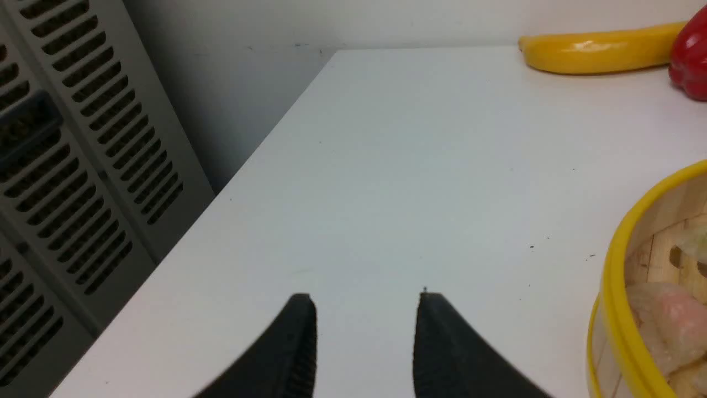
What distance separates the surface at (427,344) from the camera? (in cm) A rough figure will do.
10 centimetres or so.

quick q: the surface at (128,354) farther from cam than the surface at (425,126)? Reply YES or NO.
NO

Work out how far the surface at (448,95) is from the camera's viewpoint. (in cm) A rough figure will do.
It's about 49 centimetres away.

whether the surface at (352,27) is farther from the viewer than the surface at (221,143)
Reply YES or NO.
NO

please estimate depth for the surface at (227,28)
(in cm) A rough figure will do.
Looks like 66 centimetres.

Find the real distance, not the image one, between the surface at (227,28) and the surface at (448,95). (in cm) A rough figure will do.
Close to 34 centimetres.

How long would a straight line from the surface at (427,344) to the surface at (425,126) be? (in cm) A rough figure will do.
Roughly 37 centimetres.

